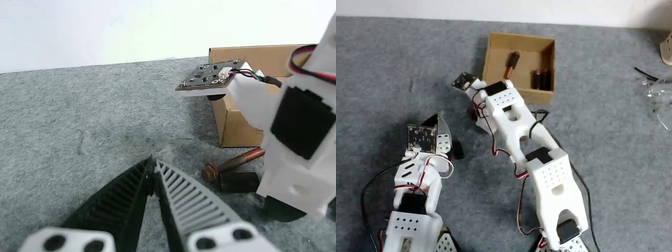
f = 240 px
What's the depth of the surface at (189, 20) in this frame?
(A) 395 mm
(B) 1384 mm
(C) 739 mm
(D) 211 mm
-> A
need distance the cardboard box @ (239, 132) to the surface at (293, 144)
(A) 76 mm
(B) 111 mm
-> B
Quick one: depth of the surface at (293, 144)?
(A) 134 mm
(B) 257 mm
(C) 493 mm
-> A
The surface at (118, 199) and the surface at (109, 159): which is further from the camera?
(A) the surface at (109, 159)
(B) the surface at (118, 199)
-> A
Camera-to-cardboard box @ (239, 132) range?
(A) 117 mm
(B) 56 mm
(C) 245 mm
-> C
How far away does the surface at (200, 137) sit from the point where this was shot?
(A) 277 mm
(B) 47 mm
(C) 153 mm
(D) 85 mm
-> A
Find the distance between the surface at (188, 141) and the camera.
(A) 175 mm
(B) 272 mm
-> B
